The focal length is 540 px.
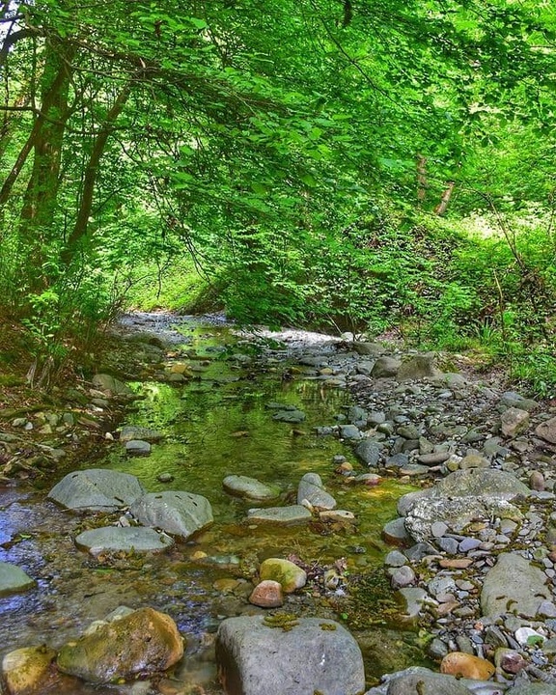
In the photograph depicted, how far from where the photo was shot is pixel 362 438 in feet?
22.6

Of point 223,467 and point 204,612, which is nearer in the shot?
point 204,612

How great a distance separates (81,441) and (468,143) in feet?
17.1

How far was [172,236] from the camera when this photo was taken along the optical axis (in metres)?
8.81

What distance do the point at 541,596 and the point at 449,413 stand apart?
3995 mm

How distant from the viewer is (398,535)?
13.8ft

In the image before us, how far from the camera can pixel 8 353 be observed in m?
6.80

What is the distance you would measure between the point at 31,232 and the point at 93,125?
1.68 meters

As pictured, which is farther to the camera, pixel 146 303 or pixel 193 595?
pixel 146 303

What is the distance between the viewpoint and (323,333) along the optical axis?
15.8 m

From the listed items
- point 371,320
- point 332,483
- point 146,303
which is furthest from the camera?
point 146,303

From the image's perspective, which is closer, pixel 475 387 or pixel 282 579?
pixel 282 579

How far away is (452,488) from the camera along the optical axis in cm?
444

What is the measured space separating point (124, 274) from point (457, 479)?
676 cm

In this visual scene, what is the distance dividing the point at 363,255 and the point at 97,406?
3.99m

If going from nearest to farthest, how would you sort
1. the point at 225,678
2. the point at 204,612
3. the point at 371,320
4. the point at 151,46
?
the point at 225,678 → the point at 204,612 → the point at 151,46 → the point at 371,320

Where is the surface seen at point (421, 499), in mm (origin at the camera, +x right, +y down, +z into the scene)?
(1176, 1247, 4453)

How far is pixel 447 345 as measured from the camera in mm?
11117

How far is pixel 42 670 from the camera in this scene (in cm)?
269

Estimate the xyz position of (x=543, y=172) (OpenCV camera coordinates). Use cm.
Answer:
(394, -259, 804)

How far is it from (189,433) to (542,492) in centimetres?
407

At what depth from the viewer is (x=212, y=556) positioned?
3.96 m

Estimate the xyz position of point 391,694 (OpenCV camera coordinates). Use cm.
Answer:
(52, 159, 249)
